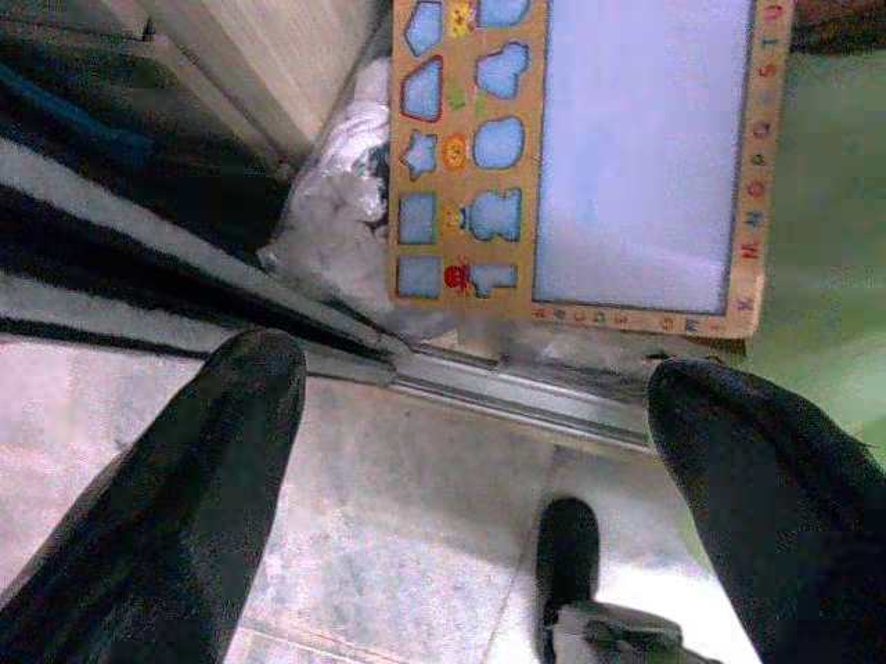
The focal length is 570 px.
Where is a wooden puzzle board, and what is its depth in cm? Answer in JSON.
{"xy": [594, 152], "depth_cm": 23.3}
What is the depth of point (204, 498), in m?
0.064
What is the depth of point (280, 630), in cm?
64.8
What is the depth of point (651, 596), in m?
0.593
